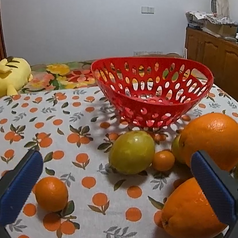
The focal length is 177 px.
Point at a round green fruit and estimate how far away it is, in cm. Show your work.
Pixel: (132, 152)
Opposite edges: (109, 151), (155, 153)
Size in the image = √((155 - 109)² + (153 - 151)²) = 46 px
Real size ≈ 6.3 cm
Distance = focal length · real size / size in the image = 177 · 6.3 / 46 = 24.2 cm
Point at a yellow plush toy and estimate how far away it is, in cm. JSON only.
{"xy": [7, 79], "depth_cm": 85.0}
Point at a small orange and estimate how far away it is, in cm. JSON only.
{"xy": [51, 193], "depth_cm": 17.5}
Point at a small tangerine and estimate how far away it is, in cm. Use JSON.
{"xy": [164, 160], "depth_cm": 24.2}
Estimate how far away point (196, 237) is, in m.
0.121
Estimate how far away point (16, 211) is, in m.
0.065
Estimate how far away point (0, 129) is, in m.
0.326
